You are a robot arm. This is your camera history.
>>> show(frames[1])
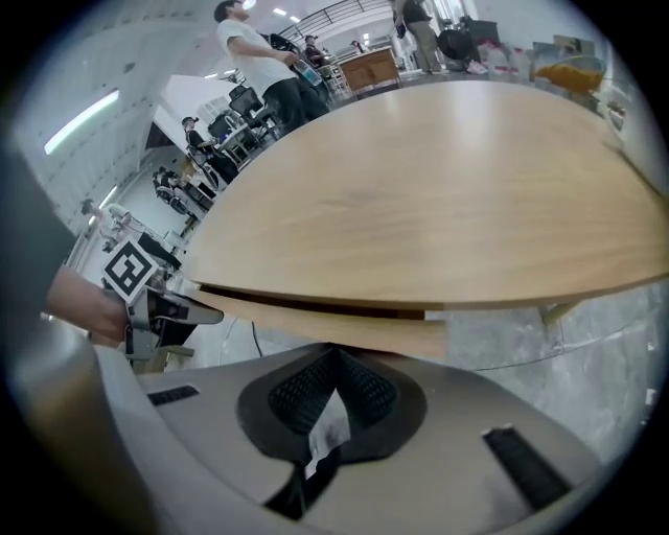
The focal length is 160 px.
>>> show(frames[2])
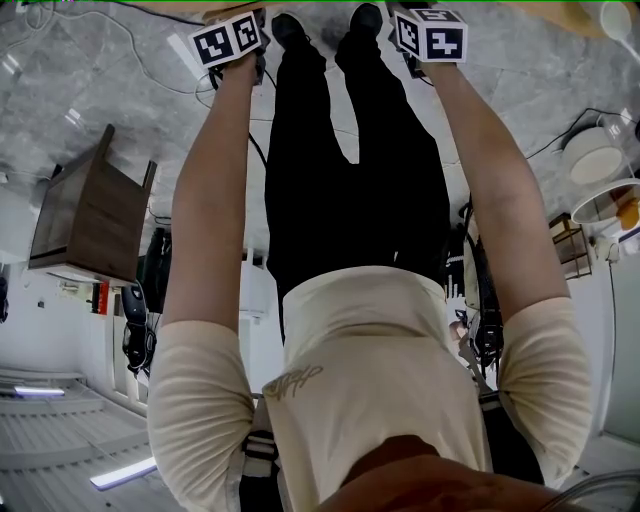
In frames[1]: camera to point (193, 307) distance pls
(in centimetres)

18.5

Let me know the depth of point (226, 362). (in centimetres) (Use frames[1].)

72.1

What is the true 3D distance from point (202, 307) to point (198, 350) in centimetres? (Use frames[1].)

127.4

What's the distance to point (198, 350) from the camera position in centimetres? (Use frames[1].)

90.5

